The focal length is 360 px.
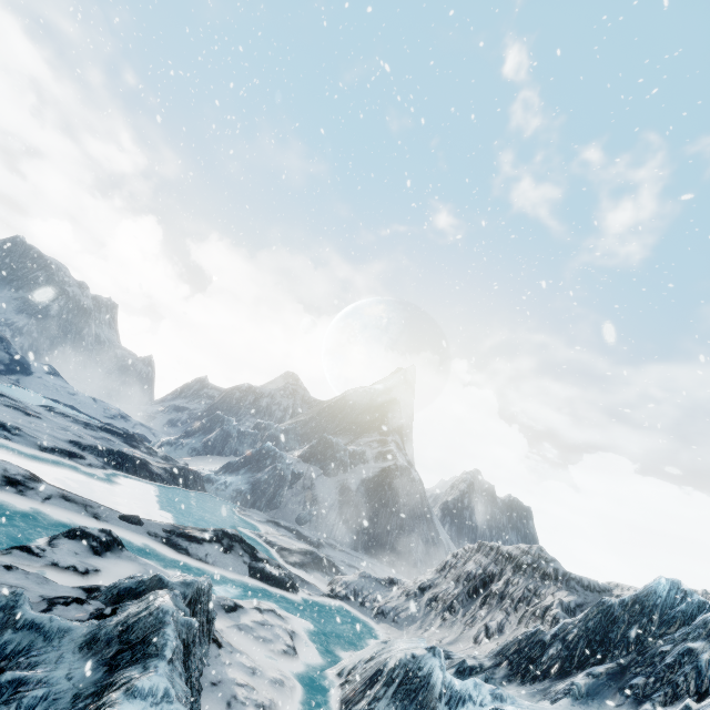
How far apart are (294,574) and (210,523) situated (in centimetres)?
727

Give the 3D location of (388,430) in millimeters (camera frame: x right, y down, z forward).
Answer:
(5349, 12014, 56125)

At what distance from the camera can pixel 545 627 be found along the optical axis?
40.0 feet

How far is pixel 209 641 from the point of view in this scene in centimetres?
653

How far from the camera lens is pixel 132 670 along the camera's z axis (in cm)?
410

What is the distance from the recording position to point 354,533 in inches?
1350

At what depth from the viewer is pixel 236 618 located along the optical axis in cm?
840

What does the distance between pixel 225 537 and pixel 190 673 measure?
8.96m

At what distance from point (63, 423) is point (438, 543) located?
123 feet

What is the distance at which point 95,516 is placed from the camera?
10969 mm

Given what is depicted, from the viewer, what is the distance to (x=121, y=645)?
14.6ft

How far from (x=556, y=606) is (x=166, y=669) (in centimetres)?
1397

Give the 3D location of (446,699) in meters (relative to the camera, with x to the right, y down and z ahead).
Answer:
(1.85, 6.96, 7.17)

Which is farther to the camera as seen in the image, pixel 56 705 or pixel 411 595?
pixel 411 595

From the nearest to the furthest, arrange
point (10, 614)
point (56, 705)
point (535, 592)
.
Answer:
point (56, 705) < point (10, 614) < point (535, 592)

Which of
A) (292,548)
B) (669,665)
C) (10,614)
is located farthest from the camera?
(292,548)

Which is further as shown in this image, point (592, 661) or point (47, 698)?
point (592, 661)

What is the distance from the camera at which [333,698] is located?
7.35 m

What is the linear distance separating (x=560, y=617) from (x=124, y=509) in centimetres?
1699

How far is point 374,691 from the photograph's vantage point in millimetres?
6828

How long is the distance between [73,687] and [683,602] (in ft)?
46.0

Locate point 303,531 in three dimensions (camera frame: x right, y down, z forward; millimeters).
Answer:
(-3930, 13481, 27047)

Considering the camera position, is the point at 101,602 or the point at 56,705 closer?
the point at 56,705
